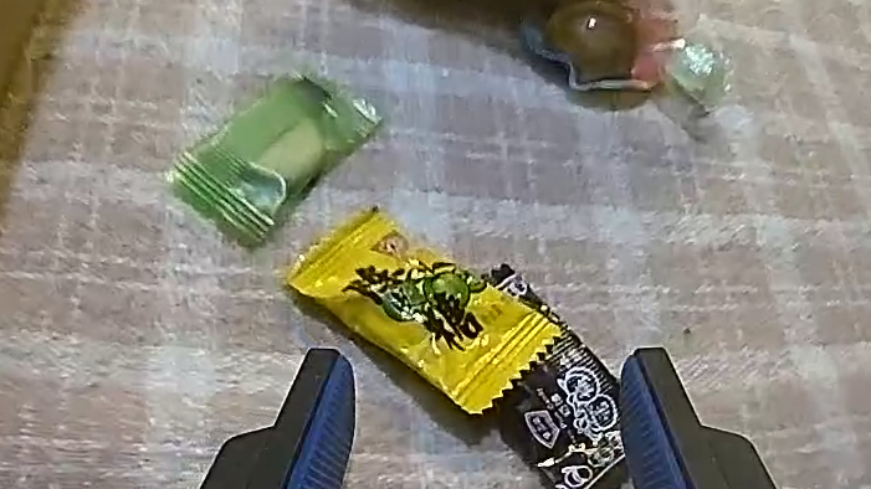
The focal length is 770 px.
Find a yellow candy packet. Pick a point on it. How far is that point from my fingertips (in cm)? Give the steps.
Where the fingertips would meet: at (485, 370), depth ~ 13.1 cm
Yellow candy packet: at (401, 297), depth ~ 14.4 cm
Forward = object depth - fingertip depth = 14.4 - 13.1 = 1.3 cm
Right of the fingertips ~ -1.6 cm
Down from the fingertips ~ -1.1 cm
Distance = sqrt(forward**2 + right**2 + down**2) = sqrt(1.3**2 + (-1.6)**2 + (-1.1)**2) = 2.3 cm
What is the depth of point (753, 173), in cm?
21.1
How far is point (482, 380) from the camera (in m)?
0.14
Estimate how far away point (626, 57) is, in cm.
20.3
